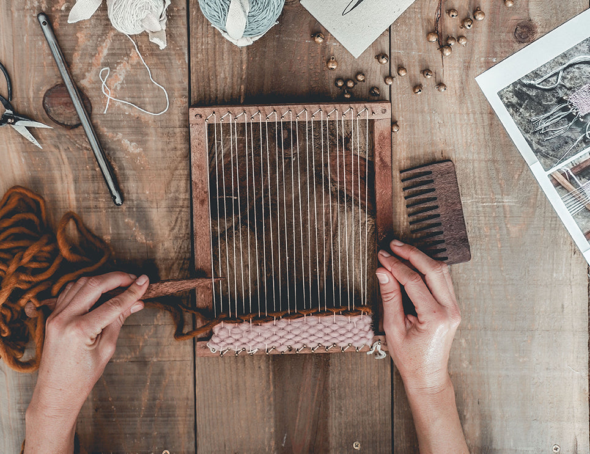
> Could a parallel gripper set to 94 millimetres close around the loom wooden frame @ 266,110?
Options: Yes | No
No
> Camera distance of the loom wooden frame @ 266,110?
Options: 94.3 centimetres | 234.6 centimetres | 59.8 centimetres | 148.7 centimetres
59.8 centimetres
